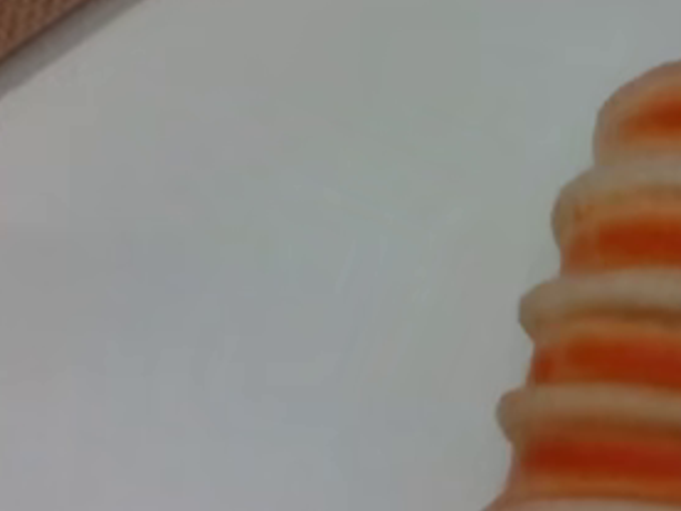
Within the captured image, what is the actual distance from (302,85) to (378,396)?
0.188ft

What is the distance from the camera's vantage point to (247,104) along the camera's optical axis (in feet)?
0.816

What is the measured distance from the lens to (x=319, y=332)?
0.751ft

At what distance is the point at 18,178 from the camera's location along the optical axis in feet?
0.809

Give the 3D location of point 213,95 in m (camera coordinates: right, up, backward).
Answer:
(-0.021, 0.027, -0.250)

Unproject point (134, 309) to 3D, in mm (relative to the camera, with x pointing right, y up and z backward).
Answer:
(-32, -8, -234)

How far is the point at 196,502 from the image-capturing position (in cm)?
22.0

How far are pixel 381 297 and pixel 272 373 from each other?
0.067 ft

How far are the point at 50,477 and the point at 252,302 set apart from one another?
40 millimetres

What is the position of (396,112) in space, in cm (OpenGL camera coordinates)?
(0.9, 2.4, -24.5)

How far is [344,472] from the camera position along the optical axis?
21.9cm

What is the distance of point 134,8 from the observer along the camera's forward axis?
260 mm

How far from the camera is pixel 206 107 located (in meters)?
0.249

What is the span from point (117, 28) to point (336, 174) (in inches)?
1.95

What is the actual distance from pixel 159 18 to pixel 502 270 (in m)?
0.077

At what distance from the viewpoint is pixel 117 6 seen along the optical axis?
0.856 ft

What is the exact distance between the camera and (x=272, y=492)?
8.63 inches
